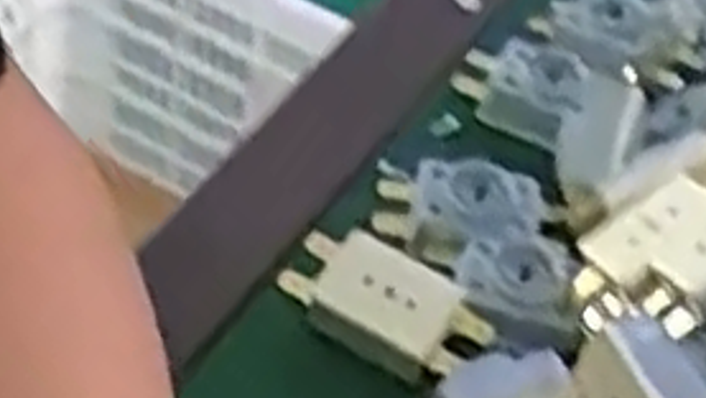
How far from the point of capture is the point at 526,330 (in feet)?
1.389

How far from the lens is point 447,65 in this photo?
52.9 cm

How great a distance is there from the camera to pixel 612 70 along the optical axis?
506 mm

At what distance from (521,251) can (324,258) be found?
0.057 meters

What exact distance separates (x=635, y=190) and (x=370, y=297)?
8.2cm

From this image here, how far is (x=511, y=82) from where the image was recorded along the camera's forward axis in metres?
0.502

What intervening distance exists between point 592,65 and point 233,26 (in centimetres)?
92.1

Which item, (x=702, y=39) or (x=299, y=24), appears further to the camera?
(x=299, y=24)

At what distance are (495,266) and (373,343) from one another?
0.144 feet

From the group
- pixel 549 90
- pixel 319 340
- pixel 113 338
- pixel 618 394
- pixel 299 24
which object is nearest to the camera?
pixel 113 338

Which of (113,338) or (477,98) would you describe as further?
(477,98)

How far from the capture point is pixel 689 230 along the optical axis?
1.339 feet

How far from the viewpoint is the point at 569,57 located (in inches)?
19.66

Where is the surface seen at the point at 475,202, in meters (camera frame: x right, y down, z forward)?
(0.037, 0.001, 0.456)

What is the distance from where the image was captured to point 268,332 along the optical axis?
0.424 metres

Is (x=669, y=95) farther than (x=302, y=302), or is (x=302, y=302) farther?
(x=669, y=95)

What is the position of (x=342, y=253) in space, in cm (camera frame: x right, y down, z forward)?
(-0.3, 1.6, 42.9)

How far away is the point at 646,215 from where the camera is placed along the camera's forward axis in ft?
1.382

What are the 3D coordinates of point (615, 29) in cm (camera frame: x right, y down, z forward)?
(8.9, -5.8, 51.5)

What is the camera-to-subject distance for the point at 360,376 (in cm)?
42.1

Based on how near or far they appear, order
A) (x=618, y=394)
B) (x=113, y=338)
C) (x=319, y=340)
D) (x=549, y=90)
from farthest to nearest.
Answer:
(x=549, y=90) > (x=319, y=340) > (x=618, y=394) > (x=113, y=338)

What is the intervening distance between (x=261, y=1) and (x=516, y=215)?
979 millimetres

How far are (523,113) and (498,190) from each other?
5.0 centimetres
